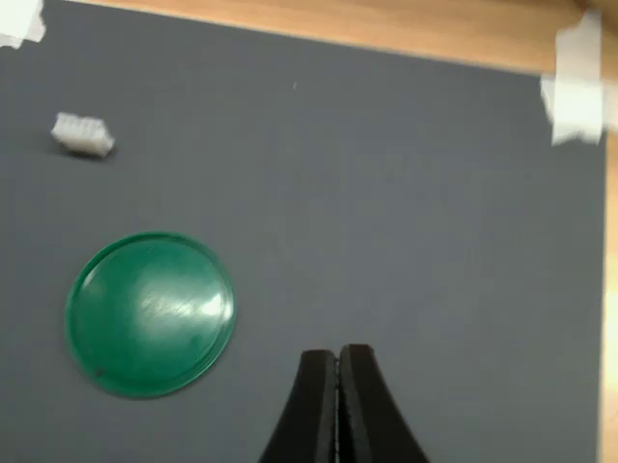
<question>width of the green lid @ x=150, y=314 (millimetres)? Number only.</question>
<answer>89</answer>
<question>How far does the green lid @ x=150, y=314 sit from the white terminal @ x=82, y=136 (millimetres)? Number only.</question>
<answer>108</answer>
